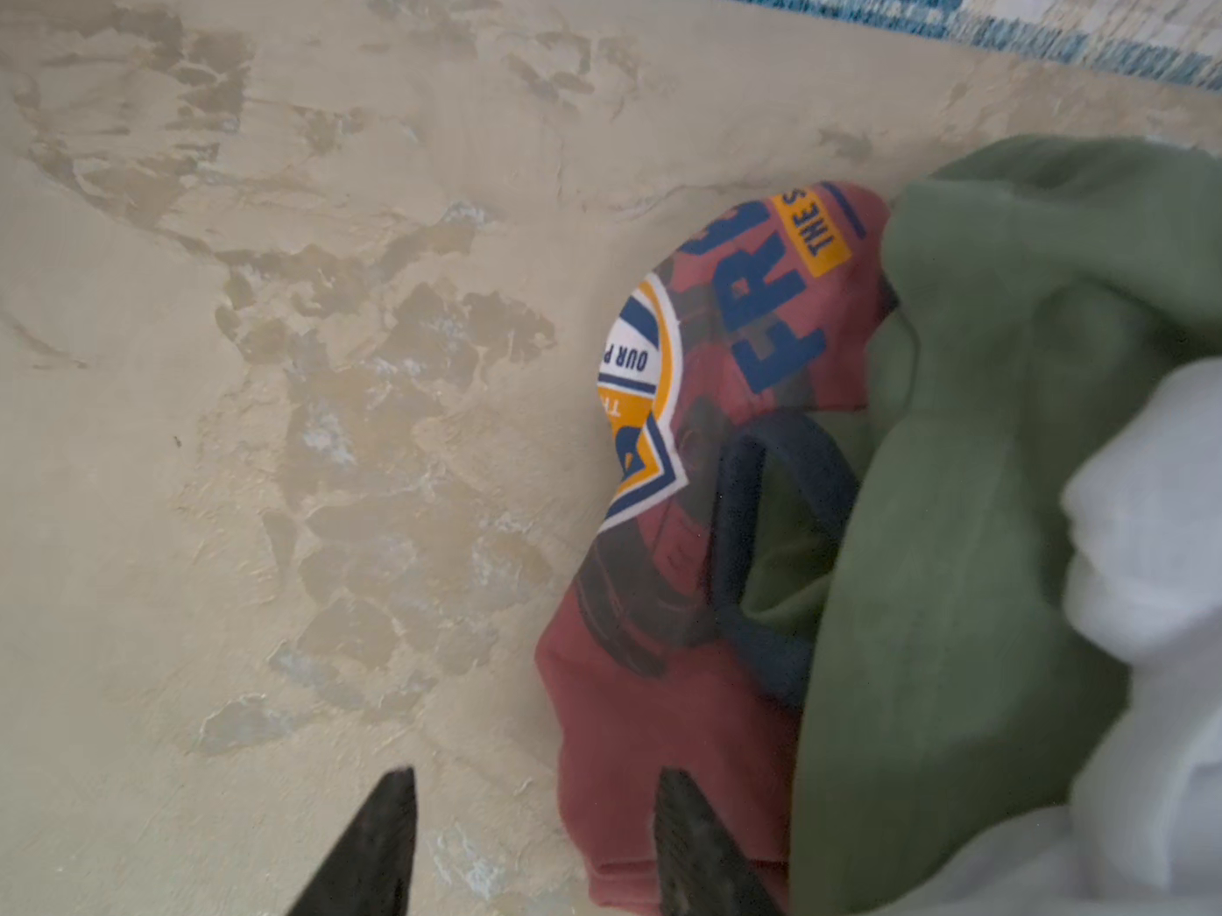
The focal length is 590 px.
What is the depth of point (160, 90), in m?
0.26
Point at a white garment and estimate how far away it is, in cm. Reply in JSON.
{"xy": [1190, 891], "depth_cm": 8.5}
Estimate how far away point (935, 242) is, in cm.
13.0
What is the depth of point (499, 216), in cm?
23.7
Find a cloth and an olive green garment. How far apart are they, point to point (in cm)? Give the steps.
Cloth: at (747, 322), depth ~ 17.3 cm
Olive green garment: at (1080, 264), depth ~ 11.1 cm
Difference across the image ~ 4.1 cm
Depth difference = 17.3 - 11.1 = 6.2 cm
Total distance = sqrt(difference across the image**2 + depth difference**2) = sqrt(4.1**2 + 6.2**2) = 7.4 cm
